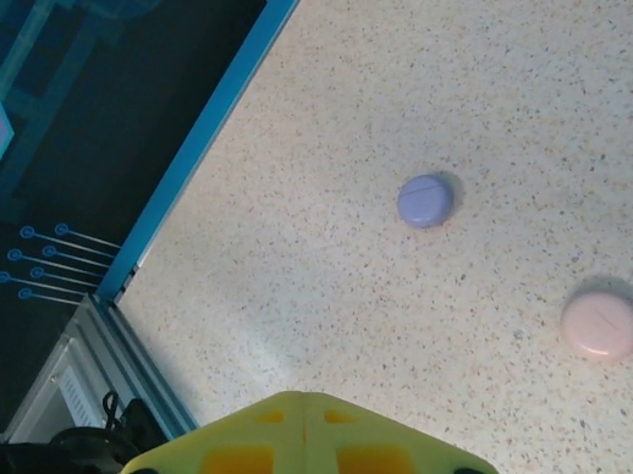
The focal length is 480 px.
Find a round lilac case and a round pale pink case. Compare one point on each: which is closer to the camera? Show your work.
Round lilac case: pixel (425, 200), depth ≈ 42.7 cm
Round pale pink case: pixel (601, 323), depth ≈ 32.5 cm
Comparison: 32.5 < 42.7
Answer: round pale pink case
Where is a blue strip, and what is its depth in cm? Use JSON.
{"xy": [216, 122], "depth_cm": 67.8}
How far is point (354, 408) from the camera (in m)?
0.082
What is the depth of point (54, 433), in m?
0.697
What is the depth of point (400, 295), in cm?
43.8
